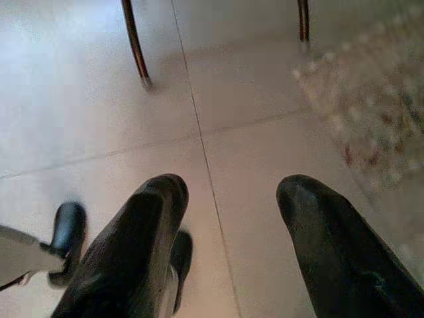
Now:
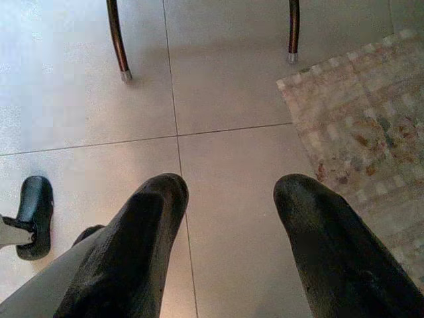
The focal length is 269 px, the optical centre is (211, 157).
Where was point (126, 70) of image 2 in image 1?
[146, 76]
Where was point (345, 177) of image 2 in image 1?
[373, 158]
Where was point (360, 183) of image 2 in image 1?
[390, 161]
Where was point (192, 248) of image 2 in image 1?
[227, 244]
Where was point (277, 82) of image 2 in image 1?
[293, 71]
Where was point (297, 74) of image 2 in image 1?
[312, 62]
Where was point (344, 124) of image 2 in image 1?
[365, 105]
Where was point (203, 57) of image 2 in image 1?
[218, 56]
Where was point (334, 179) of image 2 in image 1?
[362, 161]
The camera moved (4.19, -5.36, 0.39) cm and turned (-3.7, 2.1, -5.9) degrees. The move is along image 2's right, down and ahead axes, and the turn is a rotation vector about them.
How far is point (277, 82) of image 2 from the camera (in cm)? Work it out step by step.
In image 1: (293, 71)
Lens distortion: small
Without the rotation = (293, 71) rotated by (3.7, -2.1, 5.9) degrees = (293, 61)
Shift in y = 61 - 82 = -21 px
Pixels from centre = 61 - 157 = -96 px
Depth = (focal length · move down - pixels from centre · move ahead) / shift = (269 · (-5.36) - (-96) · 0.39) / (-21) = (-1441.84 - (-37.44)) / (-21) = -1404.4 / (-21) = 66.9 cm
